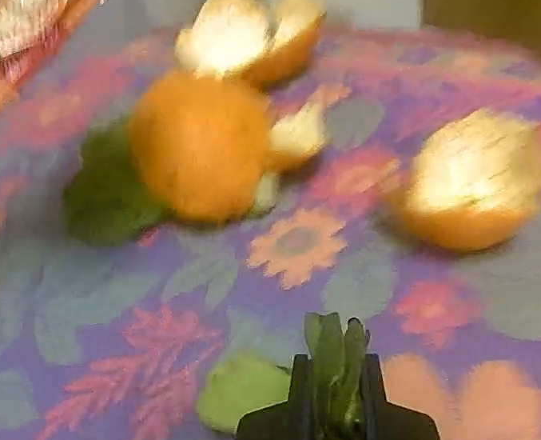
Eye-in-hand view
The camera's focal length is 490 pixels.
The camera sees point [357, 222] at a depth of 8.7 inches.
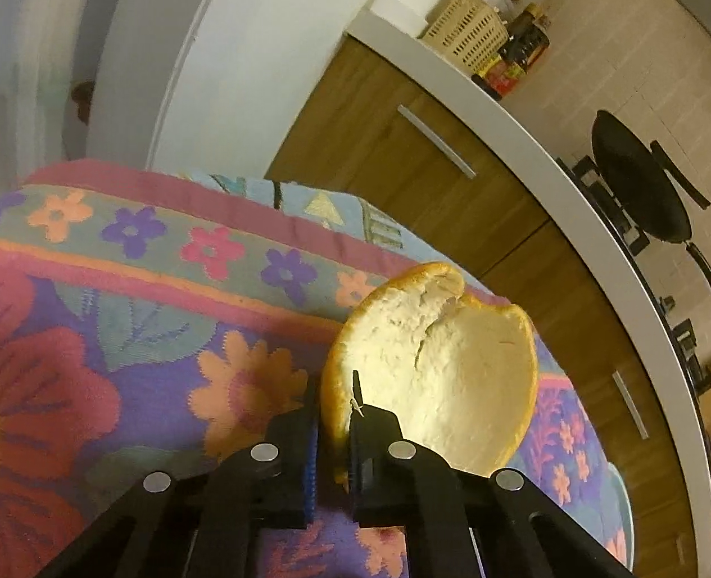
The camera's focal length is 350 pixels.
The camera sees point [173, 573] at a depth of 1.8 inches.
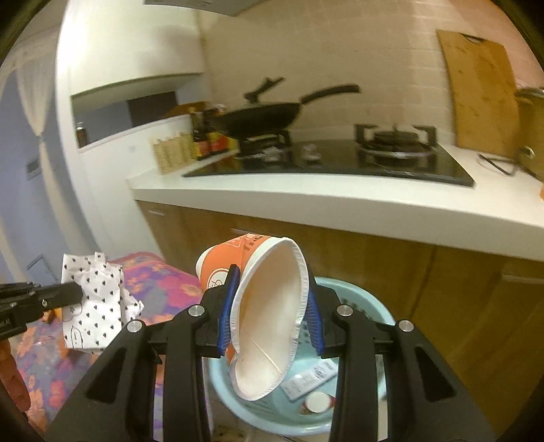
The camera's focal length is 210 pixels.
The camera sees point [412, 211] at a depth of 8.0 inches.
